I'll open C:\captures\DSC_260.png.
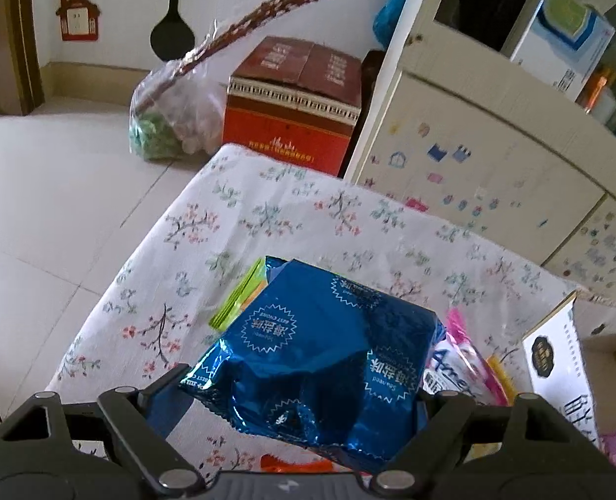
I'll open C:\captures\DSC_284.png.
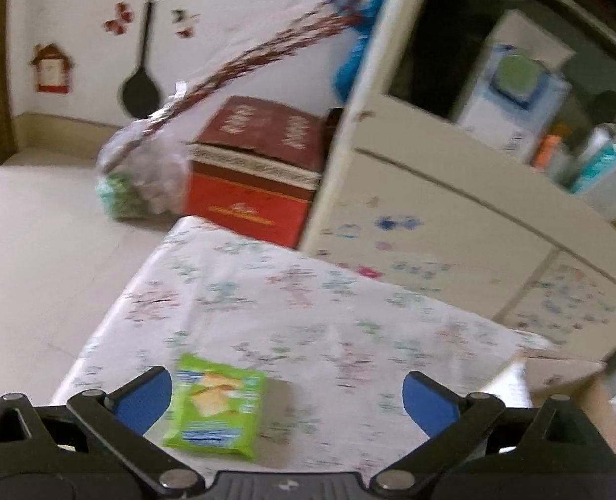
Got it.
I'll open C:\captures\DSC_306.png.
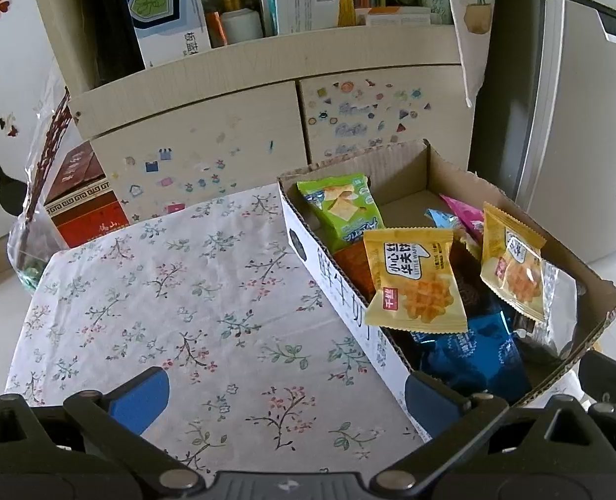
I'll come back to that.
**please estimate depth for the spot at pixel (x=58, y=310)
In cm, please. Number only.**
36.6

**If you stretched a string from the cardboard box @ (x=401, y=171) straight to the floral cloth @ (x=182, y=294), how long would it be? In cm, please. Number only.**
27.1

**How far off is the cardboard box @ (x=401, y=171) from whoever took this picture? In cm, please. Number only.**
39.8

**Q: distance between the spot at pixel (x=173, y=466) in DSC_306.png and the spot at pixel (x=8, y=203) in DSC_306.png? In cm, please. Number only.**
112.9

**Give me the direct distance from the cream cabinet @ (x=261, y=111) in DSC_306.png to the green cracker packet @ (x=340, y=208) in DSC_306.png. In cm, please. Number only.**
17.0

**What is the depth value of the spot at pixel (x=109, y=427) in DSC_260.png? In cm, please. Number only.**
7.2

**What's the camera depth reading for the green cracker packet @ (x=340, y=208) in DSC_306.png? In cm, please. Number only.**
33.8

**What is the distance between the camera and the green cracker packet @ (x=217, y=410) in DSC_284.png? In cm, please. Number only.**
24.2

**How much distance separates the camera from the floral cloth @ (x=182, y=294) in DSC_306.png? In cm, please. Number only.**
35.6

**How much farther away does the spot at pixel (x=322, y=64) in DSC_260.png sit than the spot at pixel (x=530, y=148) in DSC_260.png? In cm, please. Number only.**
28.1

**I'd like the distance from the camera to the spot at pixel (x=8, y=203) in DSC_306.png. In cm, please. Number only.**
79.6

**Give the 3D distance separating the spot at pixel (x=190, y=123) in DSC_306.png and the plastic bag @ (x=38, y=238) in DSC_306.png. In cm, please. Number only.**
63.1

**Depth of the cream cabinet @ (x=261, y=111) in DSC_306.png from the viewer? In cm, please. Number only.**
41.5

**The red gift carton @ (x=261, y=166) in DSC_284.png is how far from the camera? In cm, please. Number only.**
54.8

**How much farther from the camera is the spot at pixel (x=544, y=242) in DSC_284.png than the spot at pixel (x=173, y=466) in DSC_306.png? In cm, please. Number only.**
28.9

